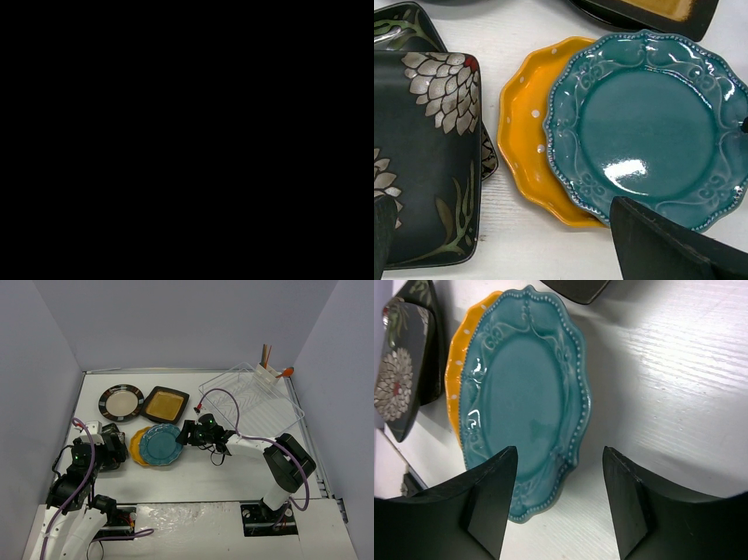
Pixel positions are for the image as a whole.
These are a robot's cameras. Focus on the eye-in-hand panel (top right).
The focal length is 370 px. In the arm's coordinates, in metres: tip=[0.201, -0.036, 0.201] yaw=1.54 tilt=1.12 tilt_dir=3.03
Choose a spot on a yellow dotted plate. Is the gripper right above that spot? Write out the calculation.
Yellow dotted plate: at (525, 118)
Going straight down, the gripper lands at: (482, 223)
Offset right in the image ≈ 0.043 m
Offset up in the image ≈ 0.104 m
Image right, in the arm's axes = (cos(yaw), sin(yaw)) = (cos(1.54), sin(1.54)) = (0.031, 1.000)
Image up, in the arm's axes = (-sin(yaw), cos(yaw)) = (-1.000, 0.031)
Move = offset right × image right + offset up × image up = 0.043 × (0.031, 1.000) + 0.104 × (-1.000, 0.031) = (-0.103, 0.046) m
New position = tip + move = (0.201, -0.036) + (-0.103, 0.046) = (0.098, 0.010) m
Length of the move = √((-0.103)² + 0.046²) = 0.113 m
Lined up (within 0.02 m)? 0.113 ≥ 0.02, so no
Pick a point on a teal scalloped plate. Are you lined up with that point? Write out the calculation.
Teal scalloped plate: at (652, 128)
Going straight down, the gripper lands at: (482, 223)
Offset right in the image ≈ 0.170 m
Offset up in the image ≈ 0.098 m
Image right, in the arm's axes = (cos(yaw), sin(yaw)) = (cos(1.54), sin(1.54)) = (0.031, 1.000)
Image up, in the arm's axes = (-sin(yaw), cos(yaw)) = (-1.000, 0.031)
Move = offset right × image right + offset up × image up = 0.170 × (0.031, 1.000) + 0.098 × (-1.000, 0.031) = (-0.093, 0.173) m
New position = tip + move = (0.201, -0.036) + (-0.093, 0.173) = (0.108, 0.137) m
Length of the move = √((-0.093)² + 0.173²) = 0.196 m
Lined up (within 0.02 m)? 0.196 ≥ 0.02, so no
